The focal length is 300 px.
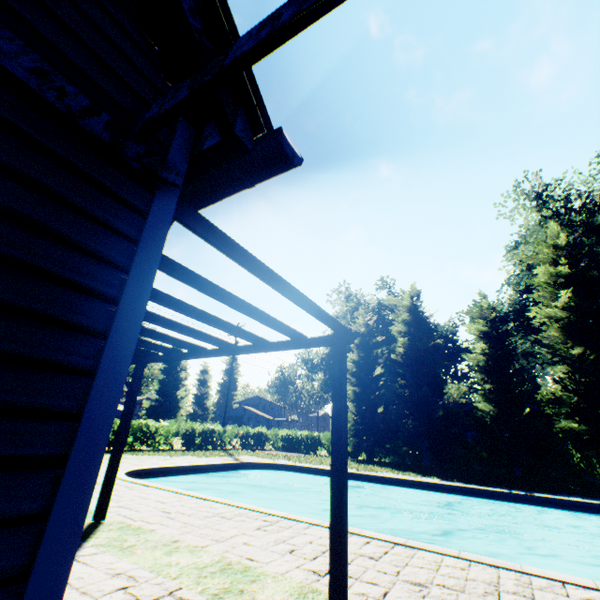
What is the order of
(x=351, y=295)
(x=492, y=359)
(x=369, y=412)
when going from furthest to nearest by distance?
(x=351, y=295)
(x=369, y=412)
(x=492, y=359)

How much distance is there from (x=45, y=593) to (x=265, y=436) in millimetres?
32057

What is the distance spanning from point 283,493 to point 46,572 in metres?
18.5

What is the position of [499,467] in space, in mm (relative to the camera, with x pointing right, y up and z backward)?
(14049, -11801, -21156)

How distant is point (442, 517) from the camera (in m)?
12.9

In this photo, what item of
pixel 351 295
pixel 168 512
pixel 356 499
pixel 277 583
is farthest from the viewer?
pixel 351 295

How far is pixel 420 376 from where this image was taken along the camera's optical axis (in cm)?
2308

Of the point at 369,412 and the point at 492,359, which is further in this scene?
the point at 369,412

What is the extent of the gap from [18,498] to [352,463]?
853 inches

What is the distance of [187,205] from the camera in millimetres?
2244

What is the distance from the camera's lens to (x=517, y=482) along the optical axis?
594 inches

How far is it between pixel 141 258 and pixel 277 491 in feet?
61.6

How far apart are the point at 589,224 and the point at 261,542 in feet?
107

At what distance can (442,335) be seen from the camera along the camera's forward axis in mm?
44750

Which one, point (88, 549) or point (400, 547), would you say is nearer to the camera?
point (88, 549)

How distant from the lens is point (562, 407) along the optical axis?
61.2 feet

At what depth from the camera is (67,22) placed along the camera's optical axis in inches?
55.9

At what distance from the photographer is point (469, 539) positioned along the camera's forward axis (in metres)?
12.2

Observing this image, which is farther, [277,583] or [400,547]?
[400,547]

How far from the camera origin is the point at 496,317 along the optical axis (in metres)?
21.6

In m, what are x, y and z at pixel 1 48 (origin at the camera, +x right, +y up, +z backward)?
(-1.13, 0.95, -1.14)

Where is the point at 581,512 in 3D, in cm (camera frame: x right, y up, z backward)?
(1025, -773, -1091)

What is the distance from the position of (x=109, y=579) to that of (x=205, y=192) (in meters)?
4.47
